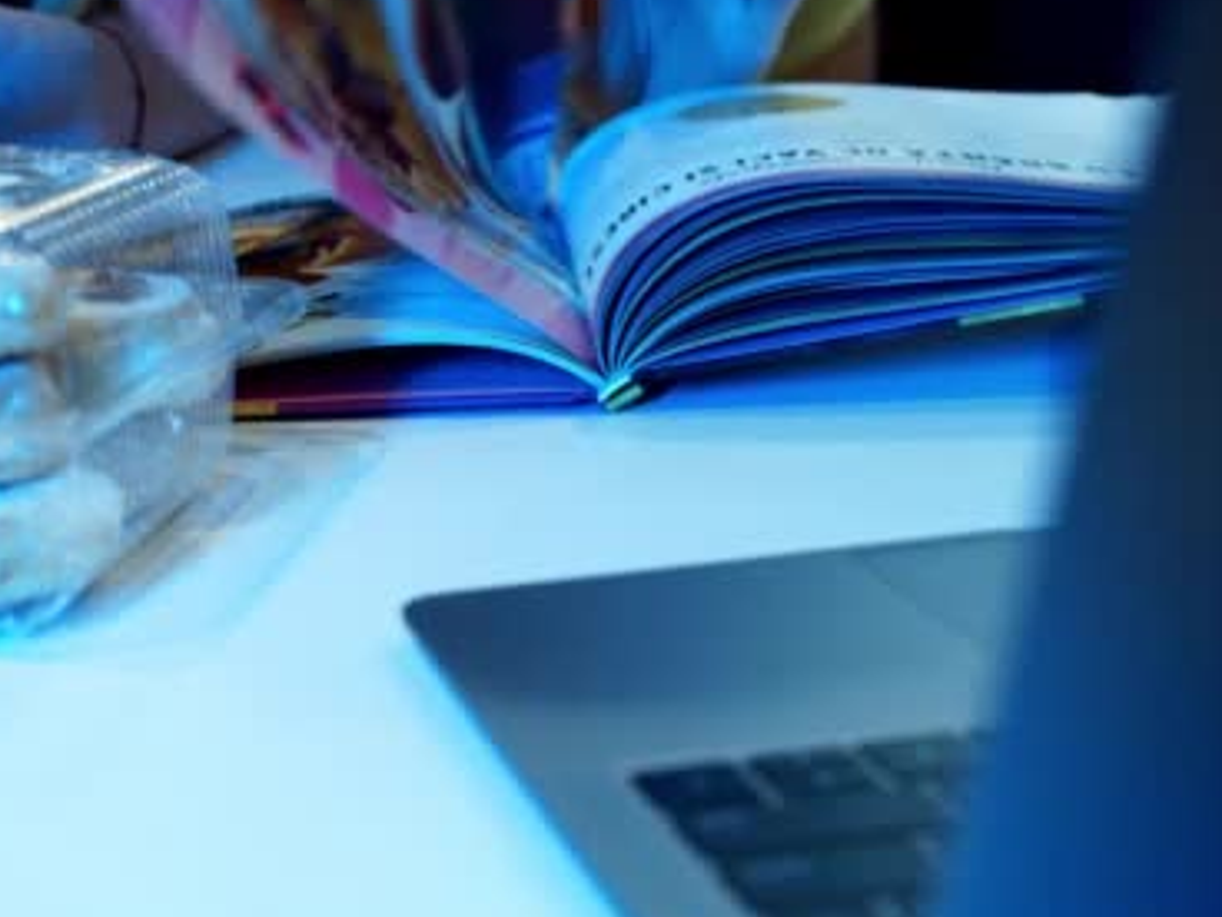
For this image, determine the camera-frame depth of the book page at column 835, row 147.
The camera is 74.4 cm from the book page at column 835, row 147.
